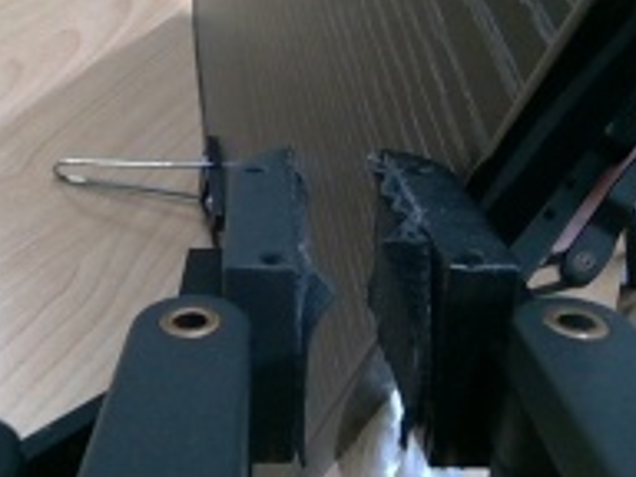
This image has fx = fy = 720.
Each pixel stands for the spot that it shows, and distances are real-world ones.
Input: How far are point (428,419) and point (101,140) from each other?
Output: 287 mm.
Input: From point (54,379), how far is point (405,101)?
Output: 195 mm.
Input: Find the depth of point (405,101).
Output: 130 mm.
